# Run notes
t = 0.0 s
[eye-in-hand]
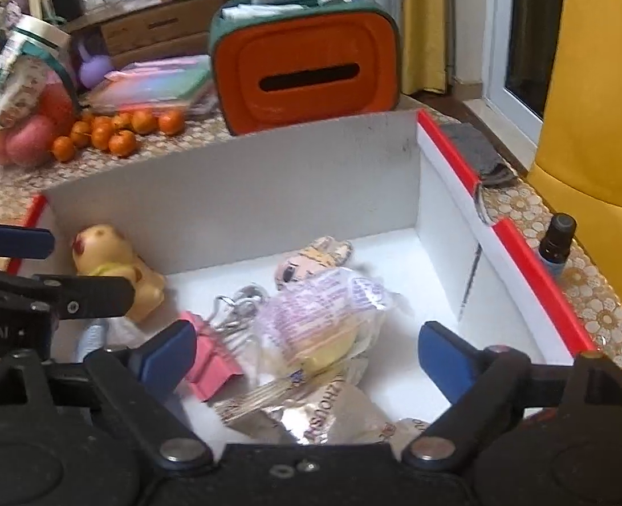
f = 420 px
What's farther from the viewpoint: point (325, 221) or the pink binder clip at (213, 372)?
point (325, 221)
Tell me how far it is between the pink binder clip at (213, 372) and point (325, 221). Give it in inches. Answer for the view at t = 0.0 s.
5.6
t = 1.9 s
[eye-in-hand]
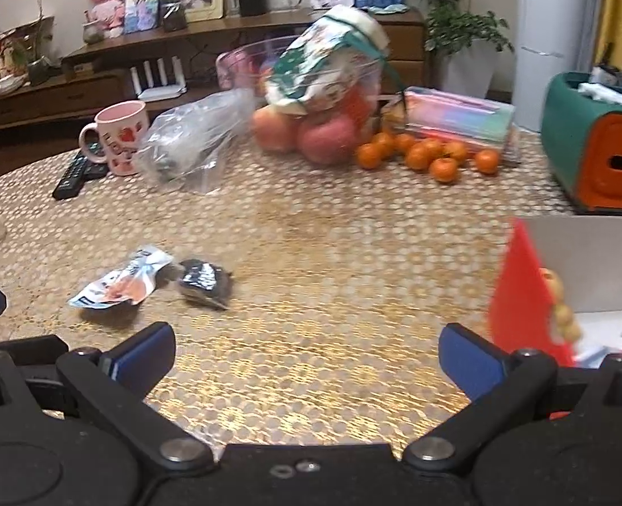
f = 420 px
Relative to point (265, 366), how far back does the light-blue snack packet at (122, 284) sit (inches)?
2.5
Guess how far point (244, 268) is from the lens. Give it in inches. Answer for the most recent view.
17.0
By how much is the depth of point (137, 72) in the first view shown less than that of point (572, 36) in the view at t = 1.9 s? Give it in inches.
25.7
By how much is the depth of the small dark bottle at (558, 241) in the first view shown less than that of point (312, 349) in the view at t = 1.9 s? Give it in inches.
3.9
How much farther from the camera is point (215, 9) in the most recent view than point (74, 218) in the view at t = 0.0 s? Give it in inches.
57.0
